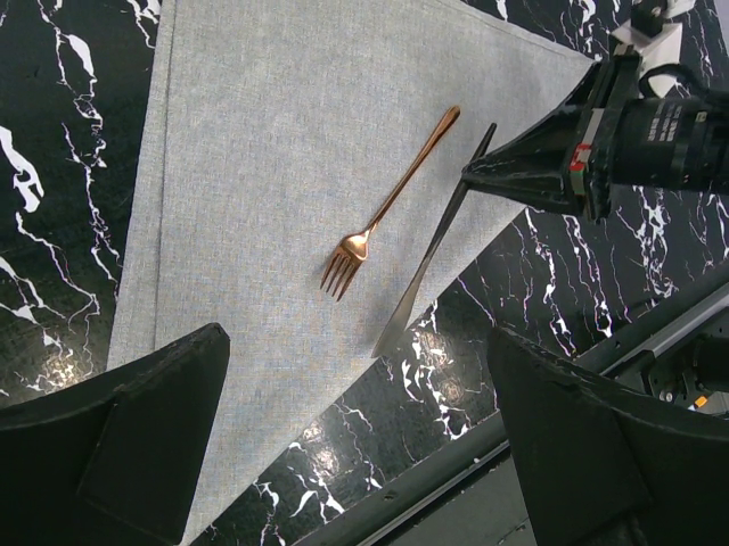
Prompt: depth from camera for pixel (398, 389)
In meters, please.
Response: I'd say 0.362m.

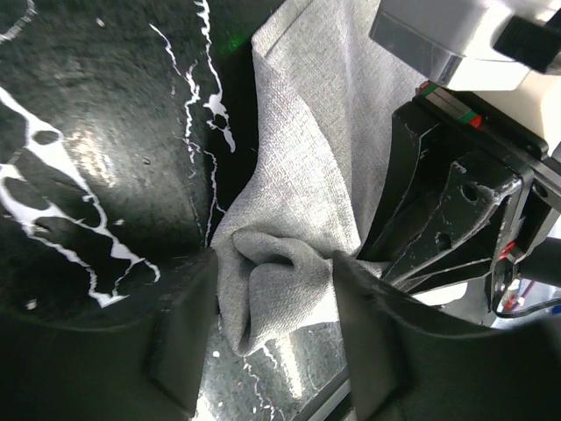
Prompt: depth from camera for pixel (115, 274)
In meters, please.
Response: I'd say 0.133m.

